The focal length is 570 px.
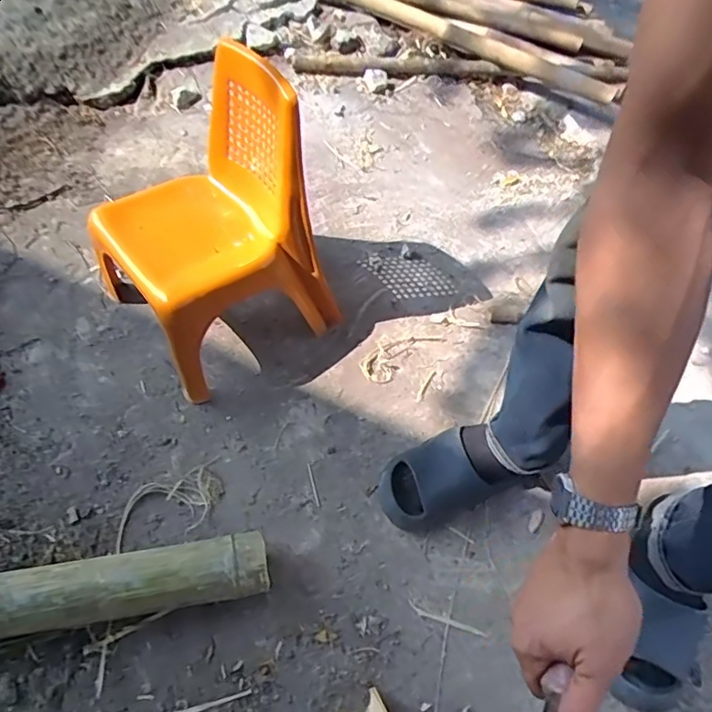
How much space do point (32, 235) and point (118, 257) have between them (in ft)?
1.365

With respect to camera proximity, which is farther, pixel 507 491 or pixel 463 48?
pixel 463 48

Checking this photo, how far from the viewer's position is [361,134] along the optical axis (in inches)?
52.05

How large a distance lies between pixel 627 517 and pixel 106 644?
677 mm

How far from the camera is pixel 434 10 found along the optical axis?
149.1 cm

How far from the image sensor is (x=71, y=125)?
137.2 cm

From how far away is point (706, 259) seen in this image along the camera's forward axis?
356 mm

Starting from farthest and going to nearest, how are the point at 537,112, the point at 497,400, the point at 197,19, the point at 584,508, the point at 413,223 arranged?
the point at 197,19 > the point at 537,112 > the point at 413,223 > the point at 497,400 > the point at 584,508

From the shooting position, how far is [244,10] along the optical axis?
1.516 m

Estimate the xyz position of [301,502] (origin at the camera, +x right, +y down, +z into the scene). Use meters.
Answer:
(-0.082, 0.222, 0.858)

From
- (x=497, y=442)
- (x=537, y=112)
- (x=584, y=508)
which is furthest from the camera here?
(x=537, y=112)

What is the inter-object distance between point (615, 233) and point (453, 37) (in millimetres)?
1333

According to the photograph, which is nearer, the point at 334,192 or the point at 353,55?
the point at 334,192

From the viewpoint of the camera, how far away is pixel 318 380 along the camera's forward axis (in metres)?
0.978

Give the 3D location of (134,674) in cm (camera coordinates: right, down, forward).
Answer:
(-28.3, 40.7, 72.6)

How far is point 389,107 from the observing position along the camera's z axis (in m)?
1.383

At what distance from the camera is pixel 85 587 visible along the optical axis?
2.311 feet

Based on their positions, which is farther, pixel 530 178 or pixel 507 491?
pixel 530 178

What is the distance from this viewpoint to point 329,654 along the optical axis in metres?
0.754

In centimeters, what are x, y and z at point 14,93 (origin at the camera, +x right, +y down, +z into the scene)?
(-84.4, -64.7, 140.0)

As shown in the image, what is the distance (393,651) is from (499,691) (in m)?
0.145

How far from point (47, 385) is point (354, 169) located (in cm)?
76.9

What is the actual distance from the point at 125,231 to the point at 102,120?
71.9cm
